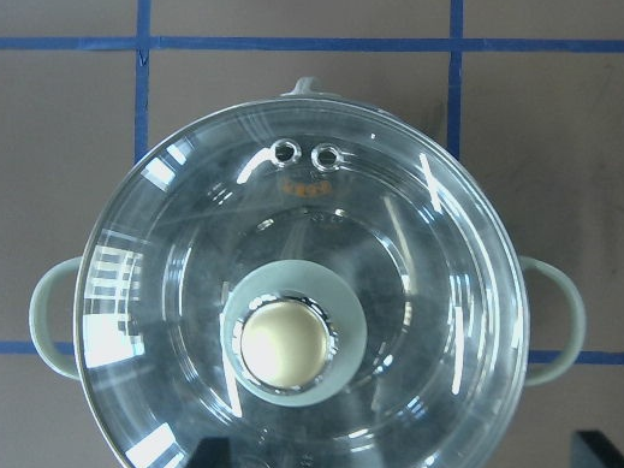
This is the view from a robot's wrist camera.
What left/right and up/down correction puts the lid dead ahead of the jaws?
37mm to the left and 28mm up, then it's aligned.

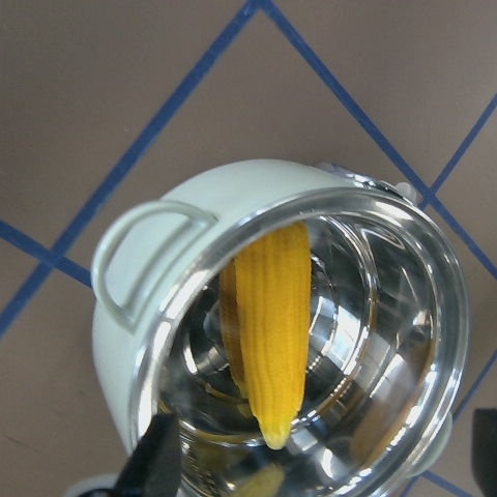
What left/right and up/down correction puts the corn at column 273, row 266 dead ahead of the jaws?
19mm to the left and 32mm up, then it's aligned.

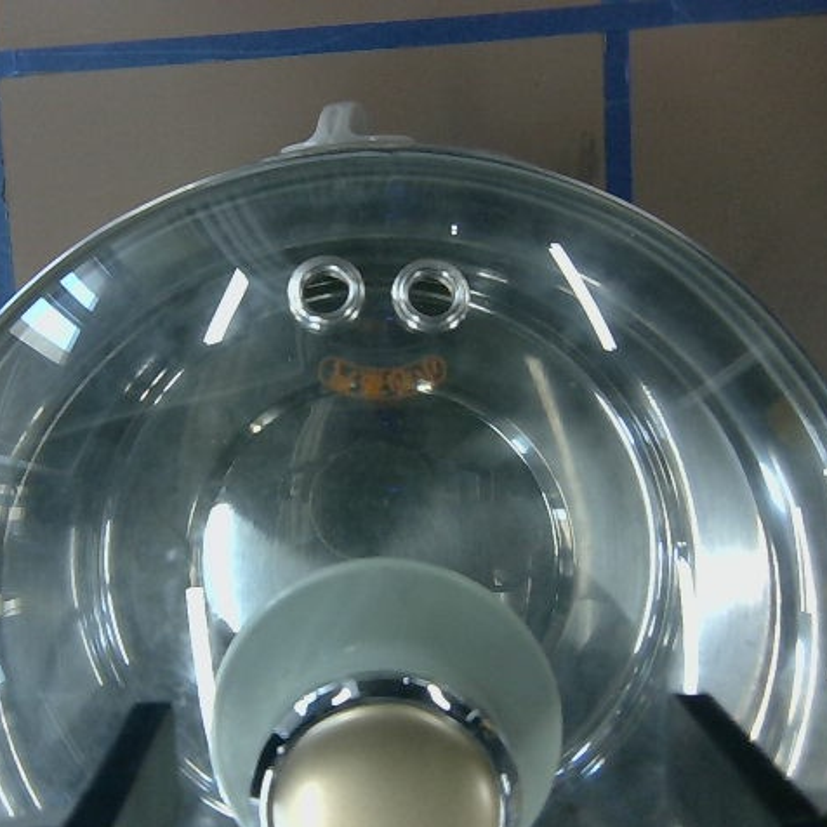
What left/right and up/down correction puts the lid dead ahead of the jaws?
79mm to the left and 19mm up, then it's aligned.

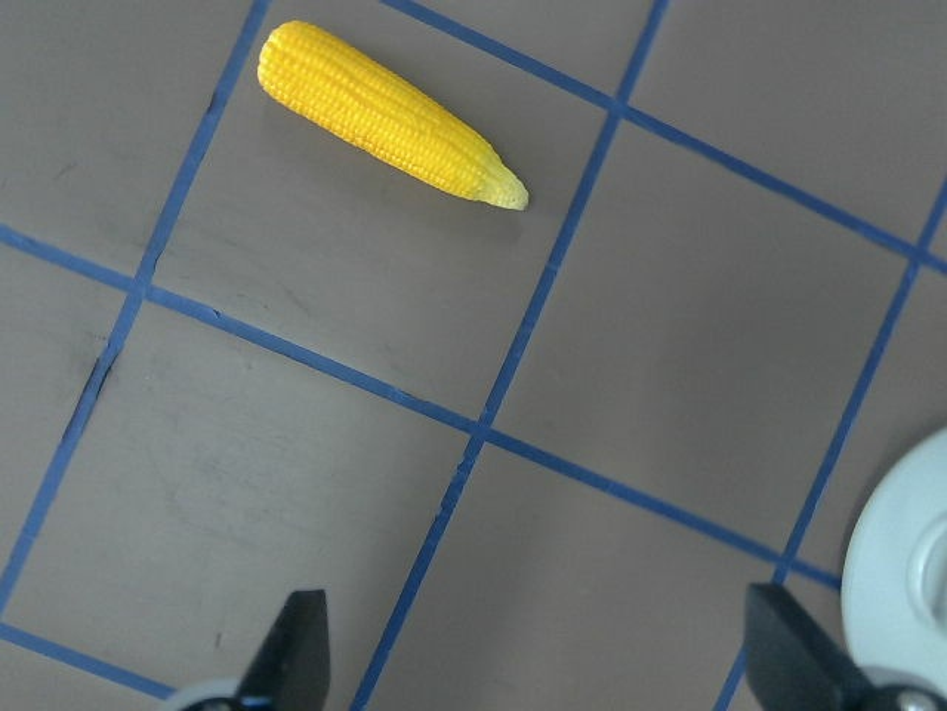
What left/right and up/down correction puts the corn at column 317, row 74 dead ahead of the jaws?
107mm to the left and 197mm up, then it's aligned.

